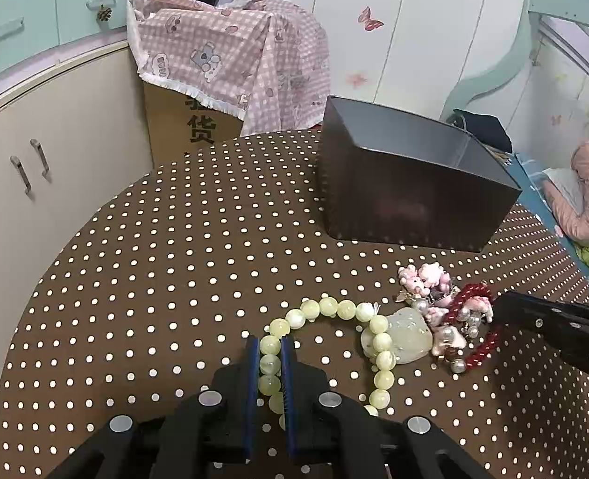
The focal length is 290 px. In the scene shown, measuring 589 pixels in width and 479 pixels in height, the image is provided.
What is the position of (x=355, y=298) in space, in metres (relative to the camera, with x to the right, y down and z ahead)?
(0.035, 0.033, 0.160)

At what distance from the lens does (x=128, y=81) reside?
0.70 m

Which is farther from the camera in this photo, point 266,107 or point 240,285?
point 266,107

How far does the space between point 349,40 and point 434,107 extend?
0.57 metres

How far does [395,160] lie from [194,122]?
2.882 feet

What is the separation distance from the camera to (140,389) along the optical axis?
10.5 cm

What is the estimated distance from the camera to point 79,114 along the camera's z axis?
554 millimetres

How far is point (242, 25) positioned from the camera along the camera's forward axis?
60.1 cm

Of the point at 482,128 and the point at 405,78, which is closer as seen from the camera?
the point at 482,128

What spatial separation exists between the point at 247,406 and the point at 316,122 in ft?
4.11

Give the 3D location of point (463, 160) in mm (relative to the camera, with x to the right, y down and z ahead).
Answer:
(162, -79, 236)

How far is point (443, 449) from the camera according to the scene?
0.156 ft

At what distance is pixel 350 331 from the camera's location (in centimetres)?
14.4

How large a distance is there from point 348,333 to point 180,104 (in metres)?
0.92

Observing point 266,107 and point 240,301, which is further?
point 266,107

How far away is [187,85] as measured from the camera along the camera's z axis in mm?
726

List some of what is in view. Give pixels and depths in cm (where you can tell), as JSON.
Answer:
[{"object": "dotted cloth", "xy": [178, 262], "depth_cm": 16.0}, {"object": "pale carved pendant", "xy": [409, 332], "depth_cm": 13.8}, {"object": "pale green bead bracelet", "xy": [337, 309]}]

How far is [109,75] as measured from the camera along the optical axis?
610 millimetres
